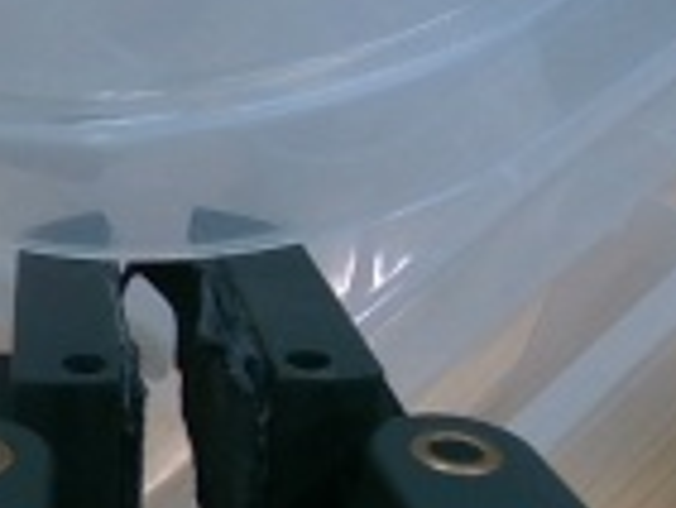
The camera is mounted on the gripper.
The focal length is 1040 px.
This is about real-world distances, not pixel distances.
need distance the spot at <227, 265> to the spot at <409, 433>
Around 29 millimeters, point to point.
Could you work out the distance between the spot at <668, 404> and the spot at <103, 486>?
My estimate is 213 millimeters.
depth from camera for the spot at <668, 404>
Approximately 275 millimeters.
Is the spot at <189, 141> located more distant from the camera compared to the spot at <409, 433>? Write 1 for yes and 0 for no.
1
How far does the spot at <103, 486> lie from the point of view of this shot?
Approximately 85 millimeters.
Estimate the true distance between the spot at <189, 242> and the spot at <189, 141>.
Roughly 11 millimeters in a straight line.
